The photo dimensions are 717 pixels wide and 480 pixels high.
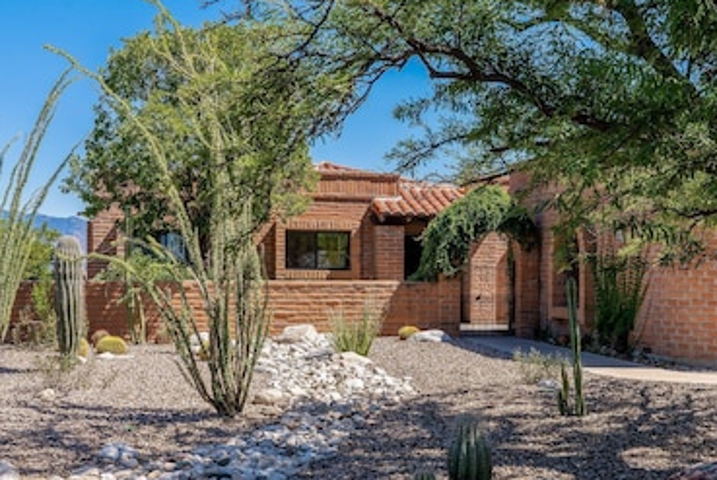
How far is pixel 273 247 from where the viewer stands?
22556 millimetres

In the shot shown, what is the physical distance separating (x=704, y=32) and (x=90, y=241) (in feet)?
70.6

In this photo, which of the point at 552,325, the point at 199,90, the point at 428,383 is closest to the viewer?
the point at 199,90

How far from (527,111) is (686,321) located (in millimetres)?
7928

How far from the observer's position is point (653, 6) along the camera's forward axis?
4.75 m

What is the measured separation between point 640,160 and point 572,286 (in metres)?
3.87

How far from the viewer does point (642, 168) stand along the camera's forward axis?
18.2 ft

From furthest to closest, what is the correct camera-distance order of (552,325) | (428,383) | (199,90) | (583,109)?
(552,325)
(428,383)
(199,90)
(583,109)

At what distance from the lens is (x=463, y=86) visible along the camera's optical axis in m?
6.10

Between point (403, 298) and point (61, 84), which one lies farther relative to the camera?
point (403, 298)

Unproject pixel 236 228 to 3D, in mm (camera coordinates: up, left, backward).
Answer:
(117, 1176, -7968)

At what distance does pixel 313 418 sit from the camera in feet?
26.6

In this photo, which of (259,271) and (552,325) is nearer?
(259,271)

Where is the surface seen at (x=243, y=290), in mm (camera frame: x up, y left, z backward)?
(-495, 1117, -8089)

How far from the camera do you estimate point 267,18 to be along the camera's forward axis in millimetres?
5828

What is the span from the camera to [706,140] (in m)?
4.92

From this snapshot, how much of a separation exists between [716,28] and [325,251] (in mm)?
19550

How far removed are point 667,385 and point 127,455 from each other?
20.9 feet

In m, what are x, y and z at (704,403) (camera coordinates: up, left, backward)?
(-1.74, -3.68, -8.33)

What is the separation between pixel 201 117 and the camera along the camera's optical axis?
812cm

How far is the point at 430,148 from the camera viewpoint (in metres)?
6.64

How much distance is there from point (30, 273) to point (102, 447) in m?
9.16

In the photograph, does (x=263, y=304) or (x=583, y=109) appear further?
(x=263, y=304)
